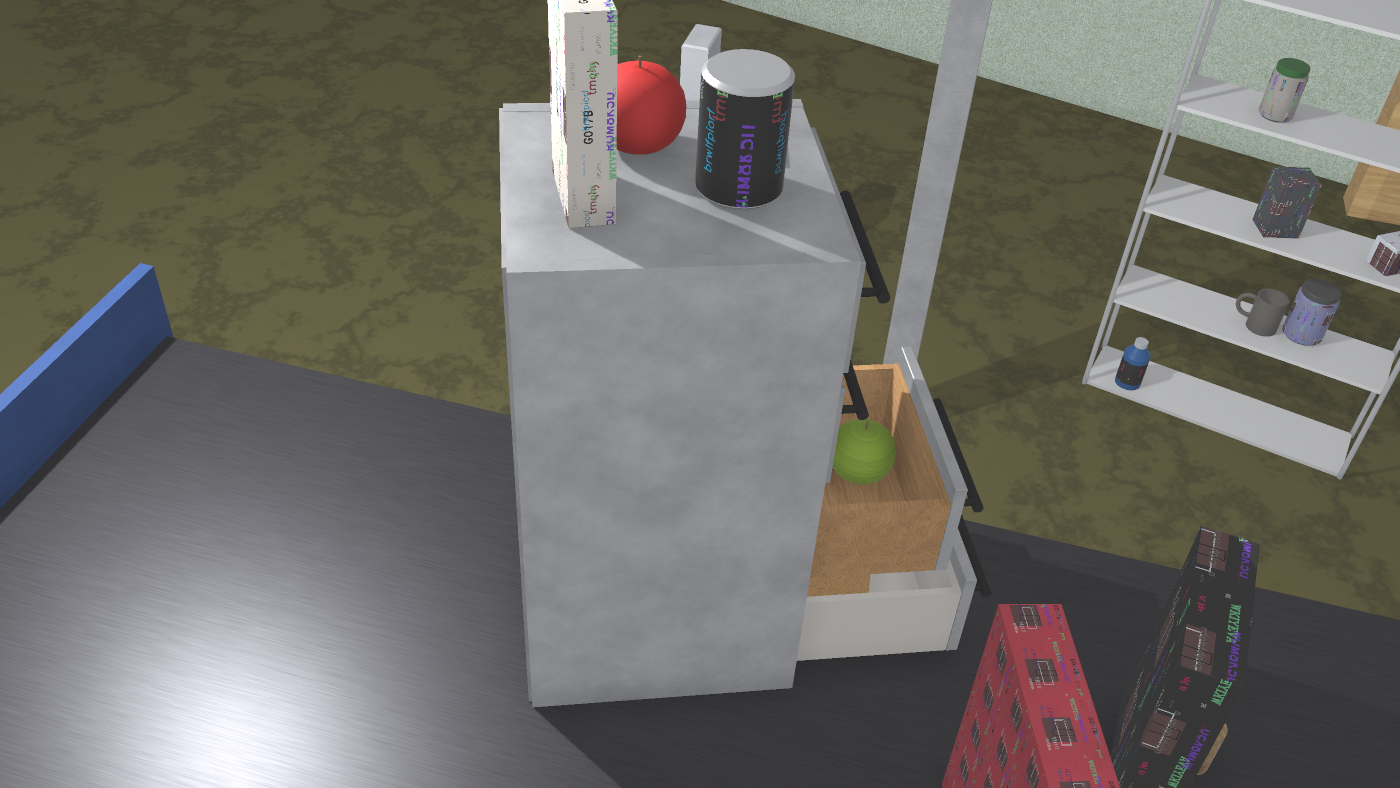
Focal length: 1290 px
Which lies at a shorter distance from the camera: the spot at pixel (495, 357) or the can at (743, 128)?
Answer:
The can at (743, 128).
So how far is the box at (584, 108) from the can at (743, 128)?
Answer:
Around 0.4 ft.
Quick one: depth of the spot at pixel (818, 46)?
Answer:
Around 14.5 ft.
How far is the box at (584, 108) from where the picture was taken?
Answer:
Around 3.1 ft.
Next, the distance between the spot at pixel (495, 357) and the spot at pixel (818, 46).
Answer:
Around 6.4 ft.
